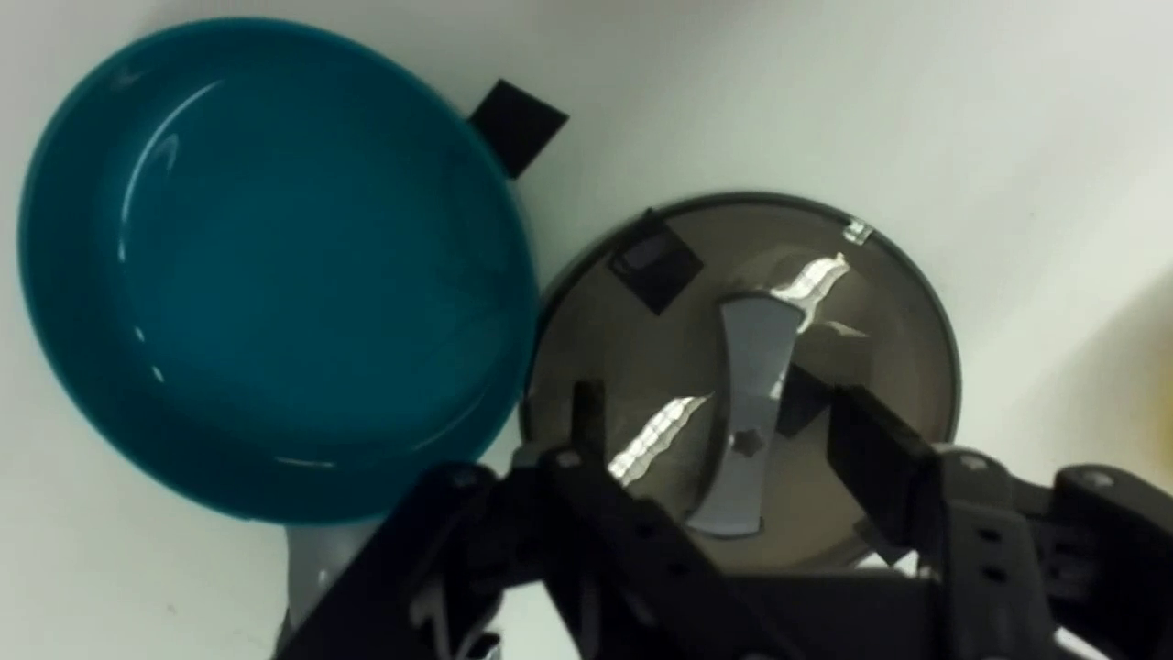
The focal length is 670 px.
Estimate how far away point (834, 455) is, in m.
0.17
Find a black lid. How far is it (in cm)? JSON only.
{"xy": [632, 357], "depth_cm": 17.2}
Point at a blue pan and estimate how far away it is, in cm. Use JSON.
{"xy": [293, 267], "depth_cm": 16.9}
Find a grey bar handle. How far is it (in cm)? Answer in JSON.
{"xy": [756, 367], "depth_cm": 17.0}
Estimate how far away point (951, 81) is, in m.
0.15
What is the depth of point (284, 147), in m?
0.16
